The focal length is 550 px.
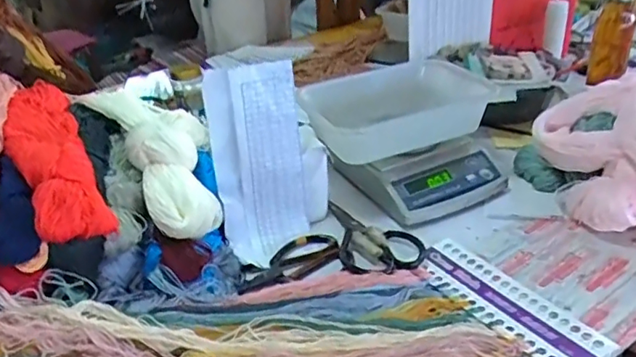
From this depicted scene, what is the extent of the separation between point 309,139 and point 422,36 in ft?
1.56

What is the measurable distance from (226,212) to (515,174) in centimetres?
45.6

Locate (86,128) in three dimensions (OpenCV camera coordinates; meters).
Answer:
(-0.288, -0.062, 0.690)

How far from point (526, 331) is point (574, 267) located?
5.20 inches

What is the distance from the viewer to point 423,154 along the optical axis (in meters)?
0.82

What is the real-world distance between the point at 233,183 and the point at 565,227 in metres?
0.45

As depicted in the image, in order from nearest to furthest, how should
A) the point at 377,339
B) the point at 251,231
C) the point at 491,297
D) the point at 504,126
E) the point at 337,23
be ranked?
the point at 377,339 < the point at 491,297 < the point at 251,231 < the point at 504,126 < the point at 337,23

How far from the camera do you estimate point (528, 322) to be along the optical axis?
60.8 centimetres

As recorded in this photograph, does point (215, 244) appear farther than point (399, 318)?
Yes

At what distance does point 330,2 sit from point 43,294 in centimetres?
134.3

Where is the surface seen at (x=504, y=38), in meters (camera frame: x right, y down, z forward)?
(0.432, -0.326, 1.288)

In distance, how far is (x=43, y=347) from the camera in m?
0.53

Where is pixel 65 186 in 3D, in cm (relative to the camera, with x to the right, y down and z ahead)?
(-25.7, 0.9, 56.6)

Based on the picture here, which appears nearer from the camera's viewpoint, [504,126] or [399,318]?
[399,318]

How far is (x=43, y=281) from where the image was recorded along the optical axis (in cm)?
56.7

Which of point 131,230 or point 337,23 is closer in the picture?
point 131,230

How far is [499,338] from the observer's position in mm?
581

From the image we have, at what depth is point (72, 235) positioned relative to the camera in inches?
21.82

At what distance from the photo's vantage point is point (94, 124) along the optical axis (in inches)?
28.26

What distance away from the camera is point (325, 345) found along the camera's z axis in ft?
1.84

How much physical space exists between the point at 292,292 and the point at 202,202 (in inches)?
5.99

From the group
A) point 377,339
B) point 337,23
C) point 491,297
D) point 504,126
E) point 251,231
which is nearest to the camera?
point 377,339

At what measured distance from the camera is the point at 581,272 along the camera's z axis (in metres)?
0.67
